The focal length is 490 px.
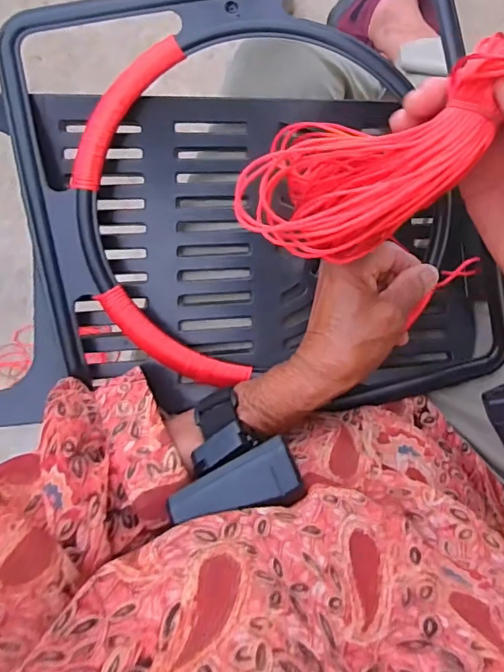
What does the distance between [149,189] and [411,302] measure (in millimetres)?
214

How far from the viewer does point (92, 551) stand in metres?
0.317

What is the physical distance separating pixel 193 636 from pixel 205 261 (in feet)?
0.784

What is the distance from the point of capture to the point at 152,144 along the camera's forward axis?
366mm

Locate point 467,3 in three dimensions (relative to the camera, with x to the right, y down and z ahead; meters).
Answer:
(0.371, -0.581, 0.700)

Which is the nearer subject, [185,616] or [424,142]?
[424,142]

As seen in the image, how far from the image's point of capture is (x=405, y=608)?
258 millimetres

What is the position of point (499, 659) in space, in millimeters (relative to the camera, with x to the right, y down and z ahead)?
(107, 128, 230)

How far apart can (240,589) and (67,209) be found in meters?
0.258

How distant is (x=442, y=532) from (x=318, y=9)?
772mm

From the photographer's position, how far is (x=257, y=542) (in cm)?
27.2

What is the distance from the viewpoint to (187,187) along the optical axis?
380mm

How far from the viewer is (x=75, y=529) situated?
320 millimetres

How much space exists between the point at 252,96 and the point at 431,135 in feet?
0.602

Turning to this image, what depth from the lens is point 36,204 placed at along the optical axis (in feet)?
1.177

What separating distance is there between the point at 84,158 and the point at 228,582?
269 mm

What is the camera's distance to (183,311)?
400mm

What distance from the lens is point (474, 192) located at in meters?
0.266

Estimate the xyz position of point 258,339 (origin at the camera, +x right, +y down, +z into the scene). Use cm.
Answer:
(0.9, -0.6, 40.3)
